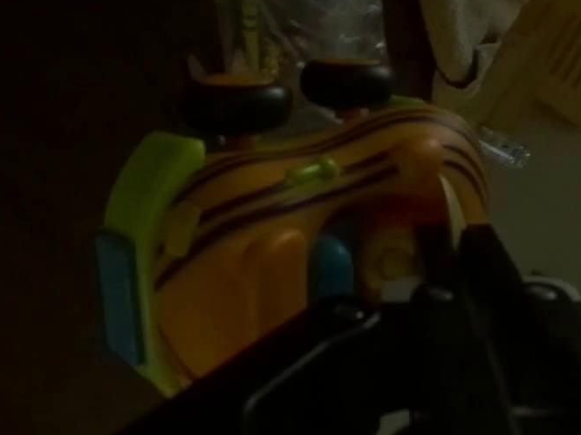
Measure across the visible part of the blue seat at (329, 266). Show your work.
Physical span: about 1.0 cm
Edges: (308, 268), (353, 265)
Apparent span = sqrt((353 - 308)^2 + (268 - 265)^2) = 45 px
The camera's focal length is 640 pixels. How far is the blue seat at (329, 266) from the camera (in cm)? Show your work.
Depth = focal length * physical span / apparent span = 640 * 1.0 / 45 = 14.2 cm
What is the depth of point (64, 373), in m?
0.375
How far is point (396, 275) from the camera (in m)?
0.155
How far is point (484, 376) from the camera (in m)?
0.094
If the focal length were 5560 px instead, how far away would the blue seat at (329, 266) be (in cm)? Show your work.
Depth = focal length * physical span / apparent span = 5560 * 1.0 / 45 = 123.6 cm
